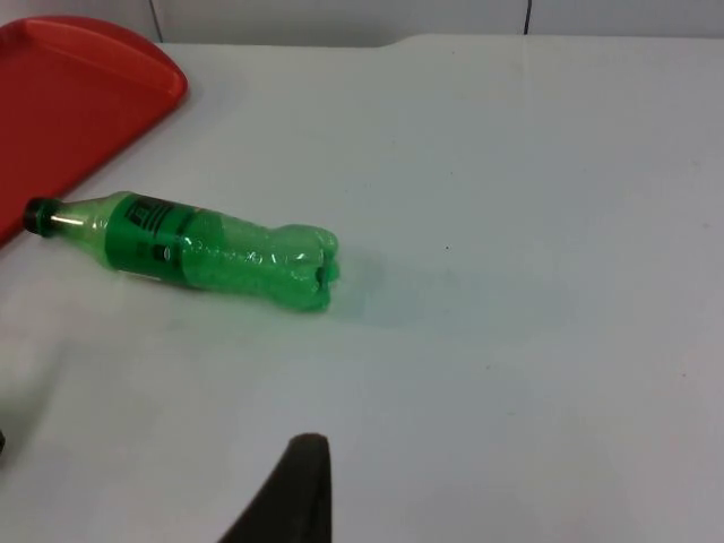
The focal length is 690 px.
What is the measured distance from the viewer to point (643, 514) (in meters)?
0.388

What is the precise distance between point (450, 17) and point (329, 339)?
0.415 meters

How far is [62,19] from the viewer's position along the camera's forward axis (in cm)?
71.8

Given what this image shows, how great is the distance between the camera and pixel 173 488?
1.345 feet

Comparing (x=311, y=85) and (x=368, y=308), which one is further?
(x=311, y=85)

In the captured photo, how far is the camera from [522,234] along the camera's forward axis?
53.4 cm

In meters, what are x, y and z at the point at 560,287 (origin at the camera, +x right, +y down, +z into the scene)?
(0.144, -0.002, 0.497)

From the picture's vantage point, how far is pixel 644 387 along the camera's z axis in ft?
1.448

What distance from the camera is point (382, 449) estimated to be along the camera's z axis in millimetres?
420

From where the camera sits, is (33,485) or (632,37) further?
(632,37)

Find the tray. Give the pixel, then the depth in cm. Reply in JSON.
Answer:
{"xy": [79, 103], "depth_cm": 66.4}

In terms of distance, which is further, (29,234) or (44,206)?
(29,234)

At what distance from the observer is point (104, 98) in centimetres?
66.6

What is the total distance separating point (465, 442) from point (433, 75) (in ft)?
1.320

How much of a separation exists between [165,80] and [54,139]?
0.115 metres

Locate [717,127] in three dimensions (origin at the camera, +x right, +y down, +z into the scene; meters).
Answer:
(0.313, -0.144, 0.610)

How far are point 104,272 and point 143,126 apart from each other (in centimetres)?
16.8

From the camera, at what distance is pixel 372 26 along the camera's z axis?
73.3 centimetres
